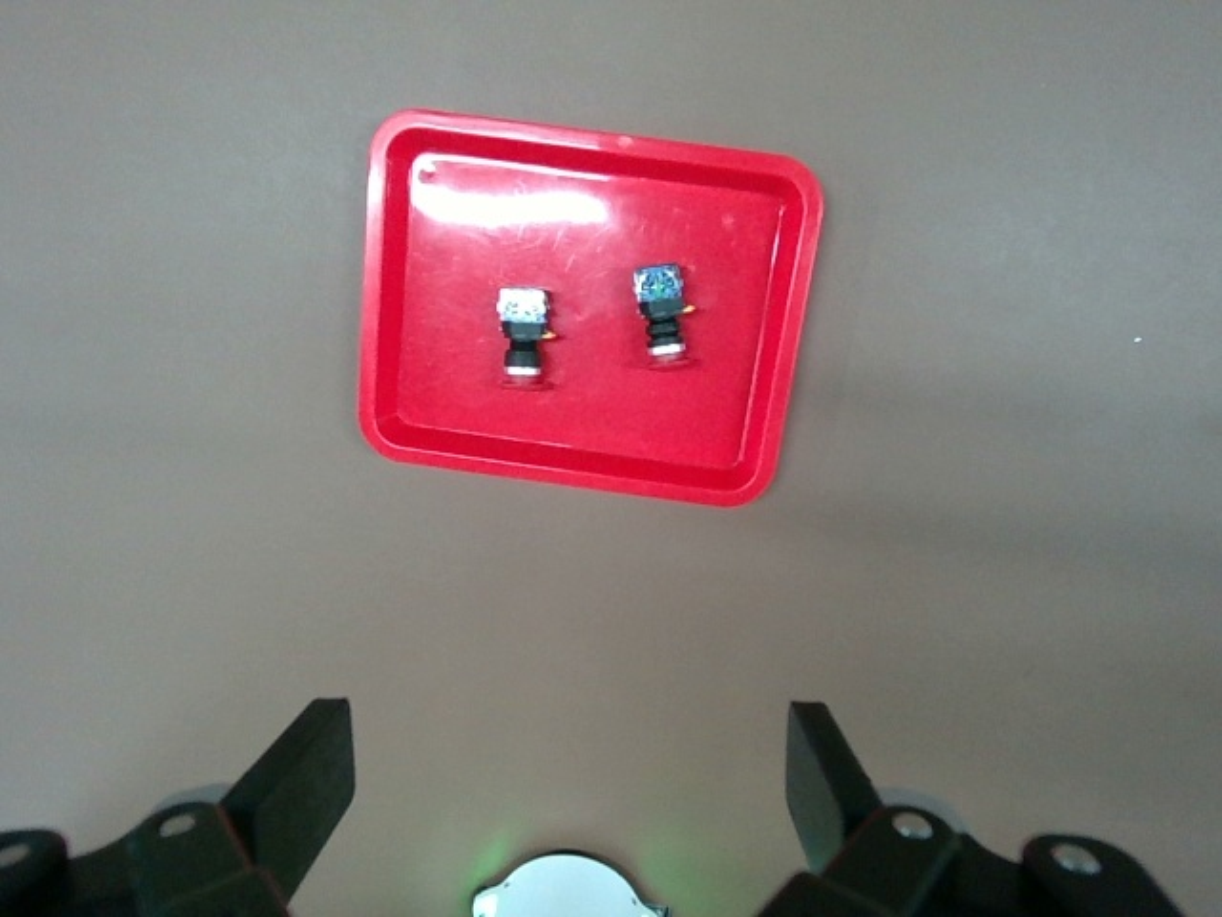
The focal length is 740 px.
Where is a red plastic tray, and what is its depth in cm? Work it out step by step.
Location: (485, 205)
Endpoints: (366, 280), (798, 336)
Apparent span = √((798 - 366)² + (336 - 280)²) = 436 px
Actual span ≈ 33.1 cm
Depth = focal length · actual span / apparent span = 740 · 33.1 / 436 = 56.2 cm
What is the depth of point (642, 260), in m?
0.576
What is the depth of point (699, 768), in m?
0.690
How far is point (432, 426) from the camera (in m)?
0.617
